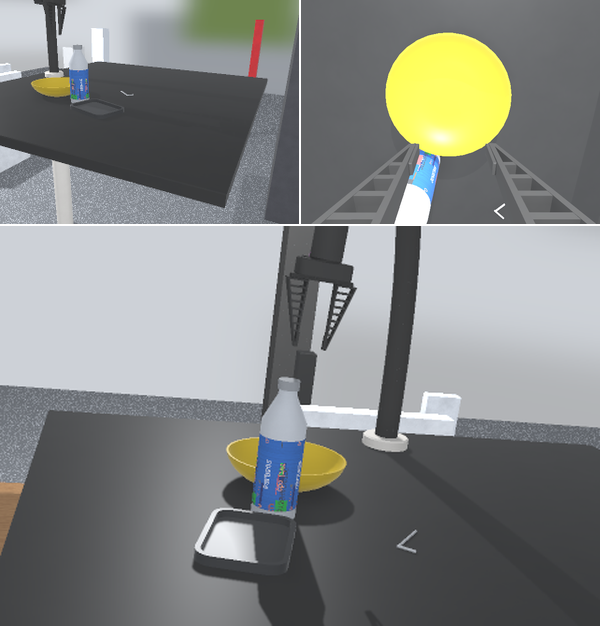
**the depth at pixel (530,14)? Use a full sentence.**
The camera sees pixel (530,14) at a depth of 11.4 inches.

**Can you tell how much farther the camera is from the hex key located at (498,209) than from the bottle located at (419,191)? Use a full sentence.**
Seen from the camera, the hex key located at (498,209) lies further off than the bottle located at (419,191) by about 5.7 inches.

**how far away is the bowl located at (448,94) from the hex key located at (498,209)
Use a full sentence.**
The distance separating the hex key located at (498,209) and the bowl located at (448,94) is roughly 10.3 inches.

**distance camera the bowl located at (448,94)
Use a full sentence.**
The distance between the camera and the bowl located at (448,94) comes out to 12.9 inches.

